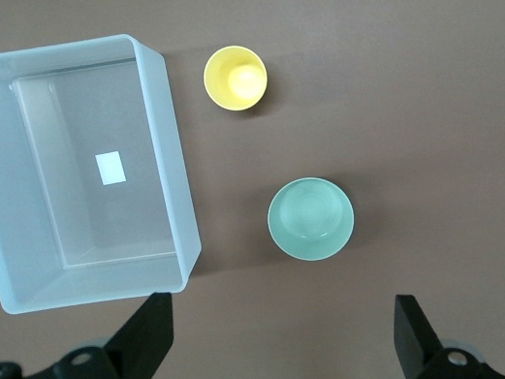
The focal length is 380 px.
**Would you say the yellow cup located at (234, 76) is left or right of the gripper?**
left

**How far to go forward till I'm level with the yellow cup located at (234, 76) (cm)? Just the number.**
37.7

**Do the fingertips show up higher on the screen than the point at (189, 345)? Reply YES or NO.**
YES.

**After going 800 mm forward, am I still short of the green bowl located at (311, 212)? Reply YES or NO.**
NO.

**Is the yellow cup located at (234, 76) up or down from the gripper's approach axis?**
up

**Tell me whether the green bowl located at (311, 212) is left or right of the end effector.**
right

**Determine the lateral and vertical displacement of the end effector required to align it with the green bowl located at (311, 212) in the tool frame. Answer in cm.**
1.3 right, 5.5 down

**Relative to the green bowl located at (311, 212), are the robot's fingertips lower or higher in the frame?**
Lower.

